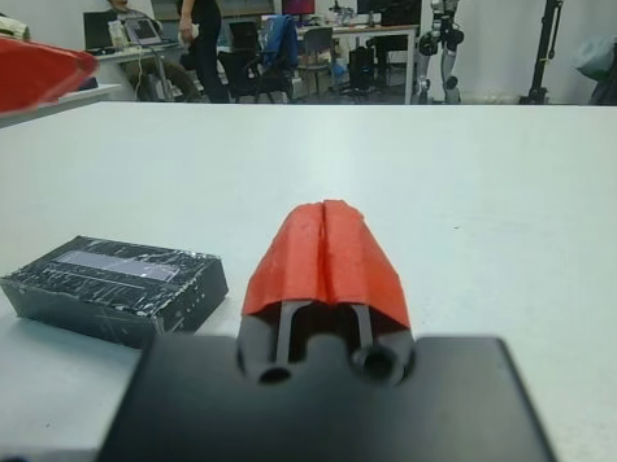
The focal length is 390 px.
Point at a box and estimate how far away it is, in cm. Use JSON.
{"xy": [116, 292], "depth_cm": 20.1}
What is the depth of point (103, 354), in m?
0.196
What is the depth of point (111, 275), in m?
0.214
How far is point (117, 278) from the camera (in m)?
0.212
